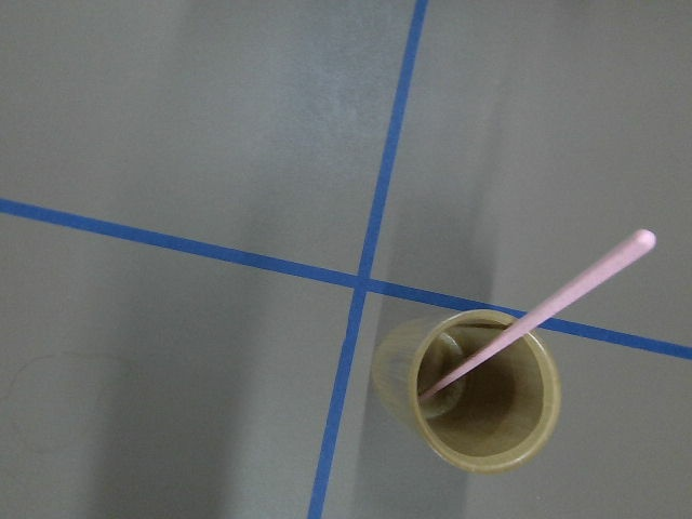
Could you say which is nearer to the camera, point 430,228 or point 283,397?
point 283,397

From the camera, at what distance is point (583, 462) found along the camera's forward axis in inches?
15.22

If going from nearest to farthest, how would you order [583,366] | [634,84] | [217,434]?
[217,434]
[583,366]
[634,84]

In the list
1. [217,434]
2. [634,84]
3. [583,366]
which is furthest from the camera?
[634,84]

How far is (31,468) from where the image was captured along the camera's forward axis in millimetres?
345

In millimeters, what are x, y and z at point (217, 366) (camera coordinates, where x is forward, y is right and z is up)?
(368, -95, -80)

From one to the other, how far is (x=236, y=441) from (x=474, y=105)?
1.068 ft

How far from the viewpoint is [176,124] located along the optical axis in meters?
0.390

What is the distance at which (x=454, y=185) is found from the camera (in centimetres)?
40.7

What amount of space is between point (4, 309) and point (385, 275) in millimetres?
278

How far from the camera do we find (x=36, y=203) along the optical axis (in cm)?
37.0

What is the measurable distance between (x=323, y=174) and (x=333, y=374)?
0.511 ft

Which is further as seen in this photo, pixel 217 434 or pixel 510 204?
pixel 510 204

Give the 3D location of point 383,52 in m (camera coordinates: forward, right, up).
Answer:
(0.417, 0.030, 0.171)

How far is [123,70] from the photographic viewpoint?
1.282ft

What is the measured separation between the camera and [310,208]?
39.2 cm

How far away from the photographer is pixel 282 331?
1.234 ft

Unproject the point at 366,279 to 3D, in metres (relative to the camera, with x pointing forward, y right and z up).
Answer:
(0.389, 0.015, -0.017)

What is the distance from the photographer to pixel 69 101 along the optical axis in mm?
383

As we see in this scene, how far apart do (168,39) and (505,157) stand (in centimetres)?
28.9

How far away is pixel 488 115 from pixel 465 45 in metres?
0.064

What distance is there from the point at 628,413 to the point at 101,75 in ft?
1.617
